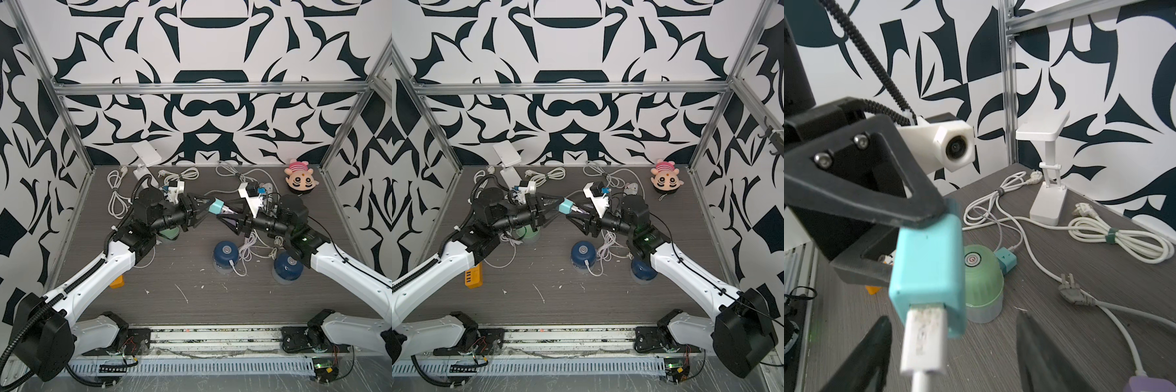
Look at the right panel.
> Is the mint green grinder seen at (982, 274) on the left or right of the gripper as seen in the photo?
right
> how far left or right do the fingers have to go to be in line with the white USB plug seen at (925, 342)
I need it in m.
left by 0.011 meters
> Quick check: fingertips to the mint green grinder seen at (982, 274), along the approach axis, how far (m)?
0.184 meters
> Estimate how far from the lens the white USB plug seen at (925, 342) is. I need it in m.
0.070 meters
